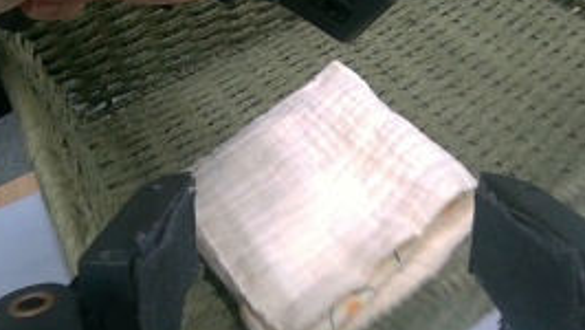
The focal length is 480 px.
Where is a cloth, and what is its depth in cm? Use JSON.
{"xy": [335, 194], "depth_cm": 25.5}
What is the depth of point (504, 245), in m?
0.086
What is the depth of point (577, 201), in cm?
15.2
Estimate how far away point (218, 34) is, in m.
0.350
